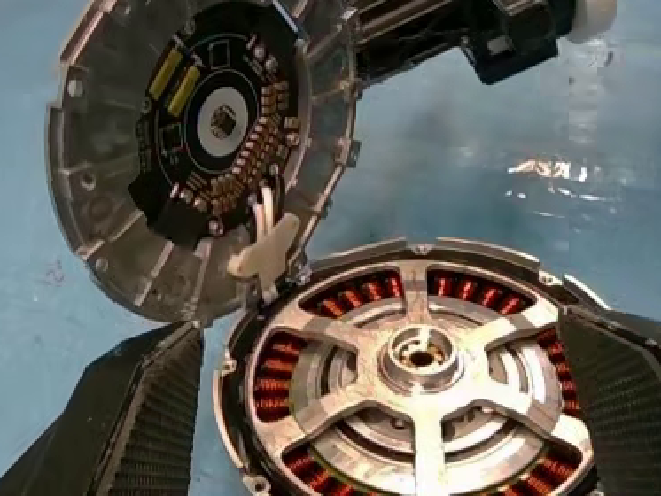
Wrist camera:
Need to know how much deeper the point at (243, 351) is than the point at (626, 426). 0.072 m.
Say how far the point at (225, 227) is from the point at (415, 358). 0.053 m.
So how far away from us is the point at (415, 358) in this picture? 0.151 m.
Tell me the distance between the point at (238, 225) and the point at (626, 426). 0.101 m.
